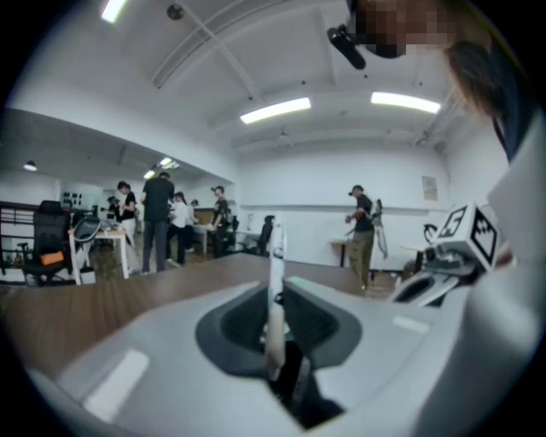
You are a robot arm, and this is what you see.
less depth (point [252, 117] vs point [208, 133]) = point [252, 117]
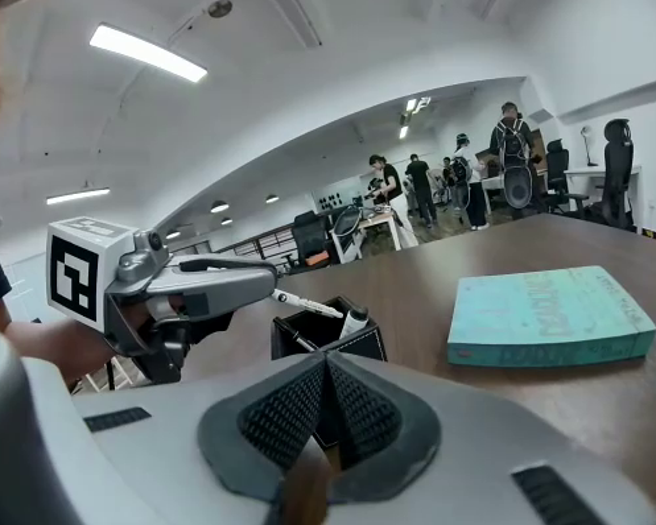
less depth (point [235, 170] vs point [437, 87]) = point [437, 87]
